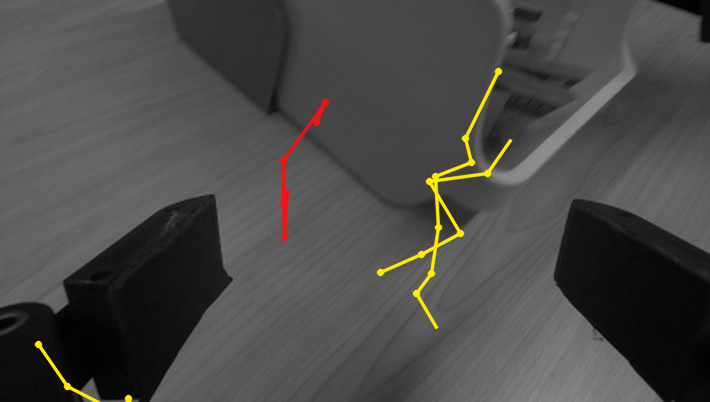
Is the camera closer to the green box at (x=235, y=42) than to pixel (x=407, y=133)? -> No
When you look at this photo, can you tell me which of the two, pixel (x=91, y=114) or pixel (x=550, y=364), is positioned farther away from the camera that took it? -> Pixel (x=91, y=114)
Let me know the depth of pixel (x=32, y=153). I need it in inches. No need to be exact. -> ~8 in
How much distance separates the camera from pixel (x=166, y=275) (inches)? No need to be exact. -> ~3 in
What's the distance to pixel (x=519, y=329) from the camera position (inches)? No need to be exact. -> ~6 in
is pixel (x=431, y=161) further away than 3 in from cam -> Yes
